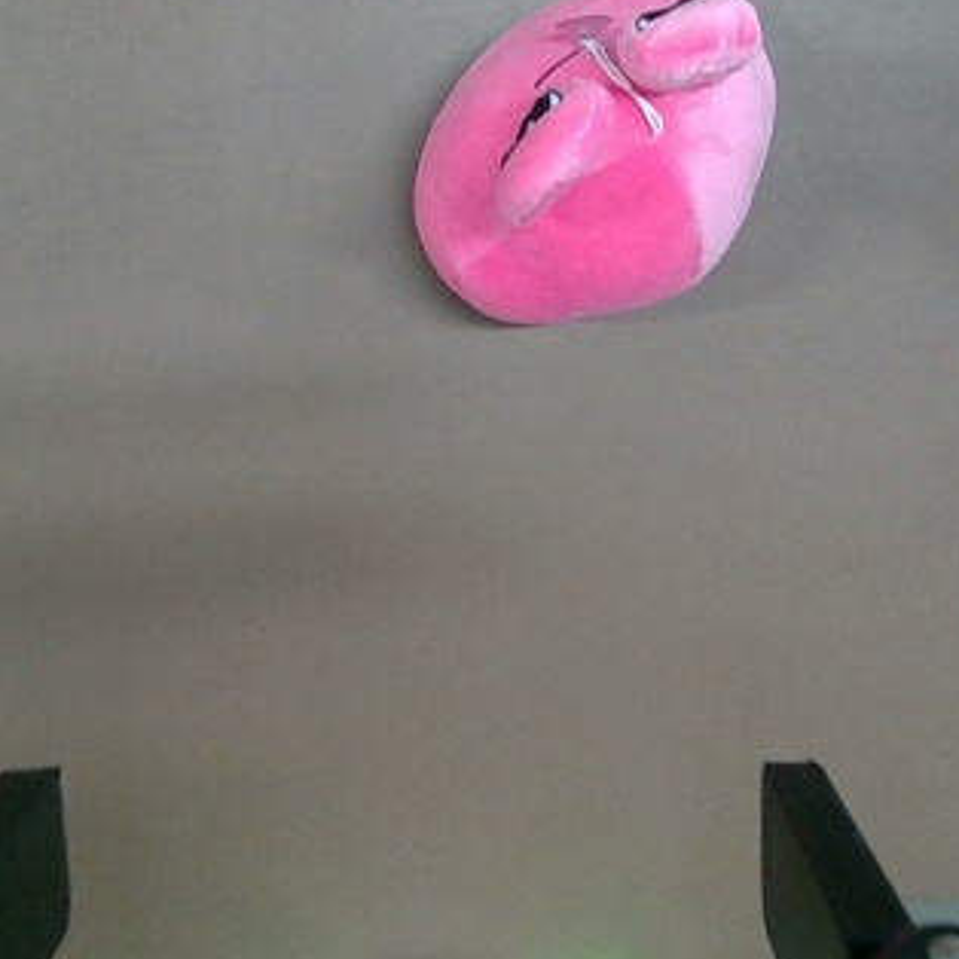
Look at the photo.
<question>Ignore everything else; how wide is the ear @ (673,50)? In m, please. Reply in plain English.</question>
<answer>From the image, the width of the ear @ (673,50) is estimated at 0.031 m.</answer>
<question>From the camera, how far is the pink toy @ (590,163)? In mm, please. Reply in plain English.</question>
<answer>From the lens, the pink toy @ (590,163) is about 502 mm away.</answer>
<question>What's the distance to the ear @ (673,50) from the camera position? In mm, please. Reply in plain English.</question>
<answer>In camera coordinates, the ear @ (673,50) has a depth of 466 mm.</answer>
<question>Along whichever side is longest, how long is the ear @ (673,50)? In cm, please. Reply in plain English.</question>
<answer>A ruler laid along the ear @ (673,50) would read about 5.7 cm.</answer>
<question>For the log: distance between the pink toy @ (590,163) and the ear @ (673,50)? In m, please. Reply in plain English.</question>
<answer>Measured in 3D, the distance from the pink toy @ (590,163) to the ear @ (673,50) is 0.061 m.</answer>
